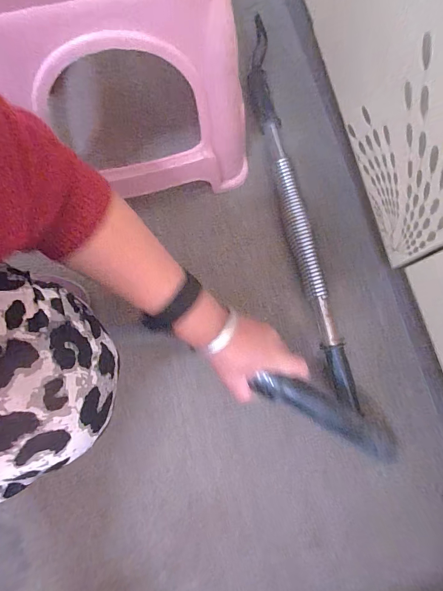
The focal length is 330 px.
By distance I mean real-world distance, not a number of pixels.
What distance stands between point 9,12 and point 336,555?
0.701 m

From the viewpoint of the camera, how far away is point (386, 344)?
507mm

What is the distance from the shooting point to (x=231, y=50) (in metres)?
0.347

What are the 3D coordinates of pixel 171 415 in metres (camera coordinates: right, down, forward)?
(-0.073, 0.178, 0.487)

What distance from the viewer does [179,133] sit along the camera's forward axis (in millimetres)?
564

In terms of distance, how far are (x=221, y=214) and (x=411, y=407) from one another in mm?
422

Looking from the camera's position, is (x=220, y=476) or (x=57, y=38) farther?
(x=220, y=476)

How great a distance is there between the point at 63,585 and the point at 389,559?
44.9 centimetres

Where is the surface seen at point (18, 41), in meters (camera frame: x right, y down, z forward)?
(-0.173, -0.217, 0.281)

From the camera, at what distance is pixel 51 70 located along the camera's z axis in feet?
1.026

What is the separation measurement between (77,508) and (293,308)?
428 mm

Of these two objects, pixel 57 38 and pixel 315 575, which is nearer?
pixel 57 38

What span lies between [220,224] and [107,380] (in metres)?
0.375

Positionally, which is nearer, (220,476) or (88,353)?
(88,353)

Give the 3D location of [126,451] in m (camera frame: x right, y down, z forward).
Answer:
(-0.137, 0.226, 0.475)

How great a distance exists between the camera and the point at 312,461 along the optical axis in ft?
1.572

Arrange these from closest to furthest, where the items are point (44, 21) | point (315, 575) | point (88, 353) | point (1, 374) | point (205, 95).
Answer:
point (1, 374) → point (88, 353) → point (44, 21) → point (205, 95) → point (315, 575)

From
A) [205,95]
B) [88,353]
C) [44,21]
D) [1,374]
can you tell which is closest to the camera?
[1,374]

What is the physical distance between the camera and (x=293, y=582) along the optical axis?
45.4cm

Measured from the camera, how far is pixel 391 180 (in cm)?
40.8

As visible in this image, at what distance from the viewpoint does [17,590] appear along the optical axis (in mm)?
451

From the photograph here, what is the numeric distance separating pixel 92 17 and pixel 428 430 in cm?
64.0

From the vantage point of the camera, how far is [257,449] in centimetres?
48.1
